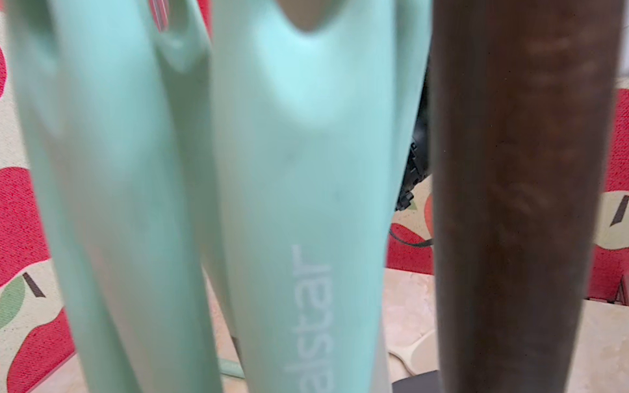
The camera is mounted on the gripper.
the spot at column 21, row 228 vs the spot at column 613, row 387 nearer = spot at column 613, row 387
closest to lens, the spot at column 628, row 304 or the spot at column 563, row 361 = spot at column 563, row 361
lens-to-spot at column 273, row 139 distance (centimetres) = 5.0
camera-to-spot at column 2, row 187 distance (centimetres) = 55.7
